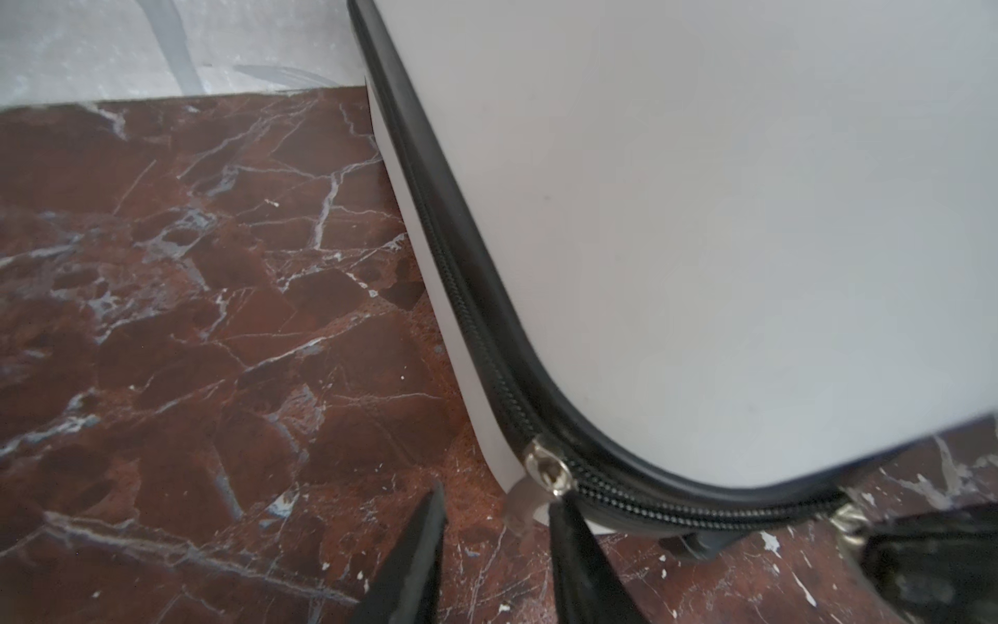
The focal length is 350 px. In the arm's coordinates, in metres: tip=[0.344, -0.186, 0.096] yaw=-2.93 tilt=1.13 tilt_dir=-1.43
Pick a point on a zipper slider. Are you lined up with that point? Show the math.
Zipper slider: pixel (545, 469)
Where the gripper would land if it went straight down: (466, 551)
Error right in the picture: about 0.008 m
Error up in the picture: about 0.005 m
Picture right, in the arm's axes = (cos(yaw), sin(yaw)) = (cos(-2.93), sin(-2.93)) = (-0.978, -0.210)
Picture up, in the arm's axes = (-sin(yaw), cos(yaw)) = (0.210, -0.978)
Move = error right * picture right + error up * picture up = 0.008 * (-0.978, -0.210) + 0.005 * (0.210, -0.978) = (-0.007, -0.007) m
New position = tip + move = (0.344, -0.186) + (-0.007, -0.007) = (0.337, -0.193) m
Distance to move = sqrt((-0.007)^2 + (-0.007)^2) = 0.010 m
Lined up (within 0.02 m)? 0.010 < 0.02, so yes
